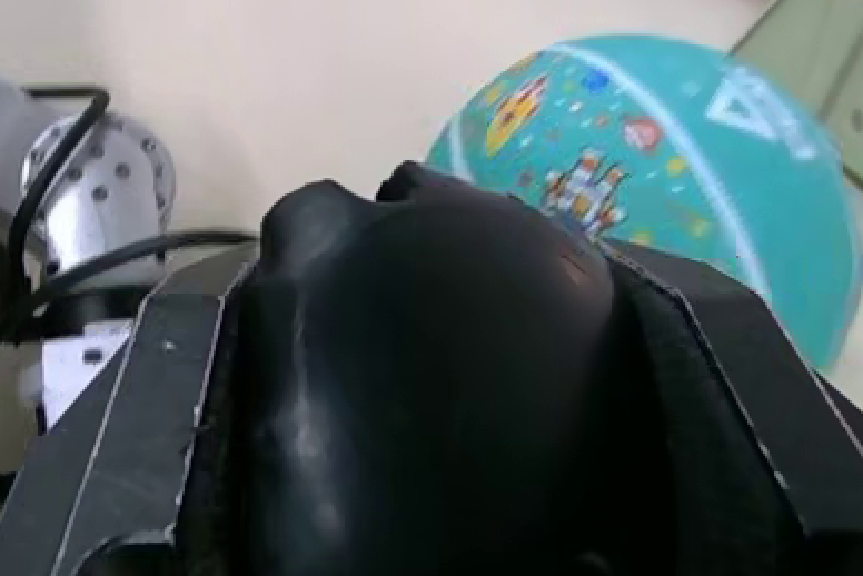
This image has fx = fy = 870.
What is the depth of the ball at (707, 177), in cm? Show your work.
Actual size: about 14.0 cm
Edges: (505, 71), (861, 258)
Size in pixels = sqrt((861 - 505)^2 + (258 - 71)^2) = 402 px
Distance = focal length * actual size / size in pixels = 870 * 14.0 / 402 = 30.3 cm
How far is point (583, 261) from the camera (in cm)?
8.0
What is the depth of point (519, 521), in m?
0.068
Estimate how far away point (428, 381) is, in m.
0.070
